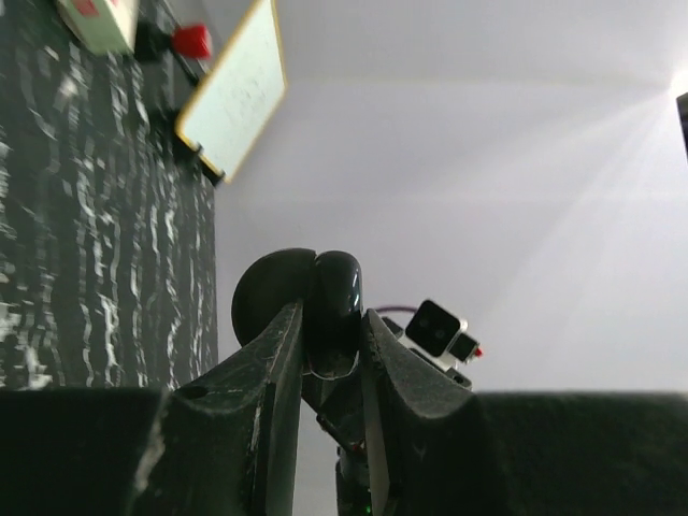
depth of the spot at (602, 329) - 0.823 meters
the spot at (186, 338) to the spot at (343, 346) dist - 0.498 meters
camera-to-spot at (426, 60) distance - 0.777 meters
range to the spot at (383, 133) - 0.834 meters
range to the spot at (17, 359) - 0.253 meters
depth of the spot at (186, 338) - 0.585 meters
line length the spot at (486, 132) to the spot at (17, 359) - 0.832 meters
